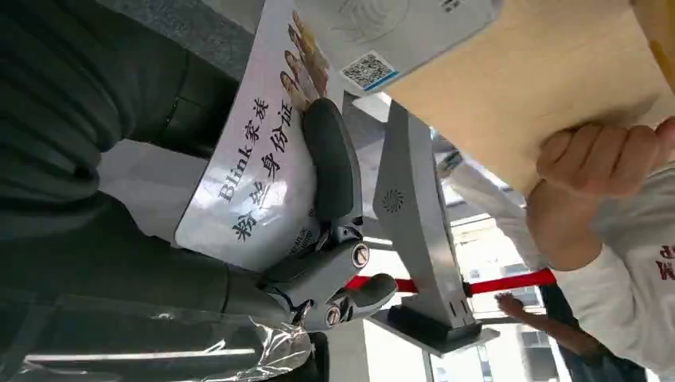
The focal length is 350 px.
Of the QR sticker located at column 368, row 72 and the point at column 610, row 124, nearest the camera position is the QR sticker located at column 368, row 72.
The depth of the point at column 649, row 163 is 30 centimeters.
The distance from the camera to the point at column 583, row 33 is 21 centimeters.
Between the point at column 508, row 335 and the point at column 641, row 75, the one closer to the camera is the point at column 641, row 75.
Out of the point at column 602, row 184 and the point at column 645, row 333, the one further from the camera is the point at column 645, row 333.
